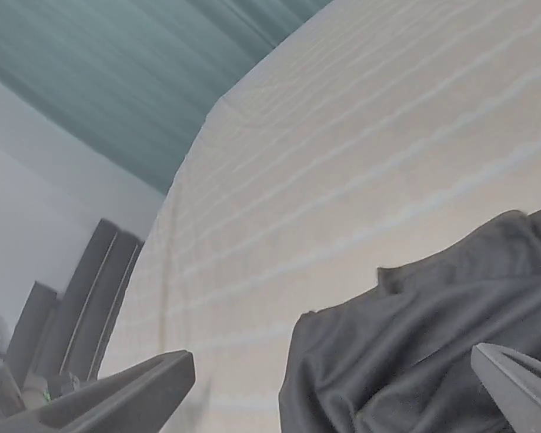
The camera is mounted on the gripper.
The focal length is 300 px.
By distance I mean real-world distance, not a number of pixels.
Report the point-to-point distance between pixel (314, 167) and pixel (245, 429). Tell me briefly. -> Roughly 34.2 cm.
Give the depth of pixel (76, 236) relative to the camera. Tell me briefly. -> 216.9 cm, roughly.
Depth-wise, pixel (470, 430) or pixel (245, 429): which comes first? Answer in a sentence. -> Pixel (470, 430) is the nearer one.
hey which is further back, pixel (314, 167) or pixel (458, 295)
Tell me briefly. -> Pixel (314, 167), I'd say.
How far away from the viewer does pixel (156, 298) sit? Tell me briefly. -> About 65.8 cm from the camera.
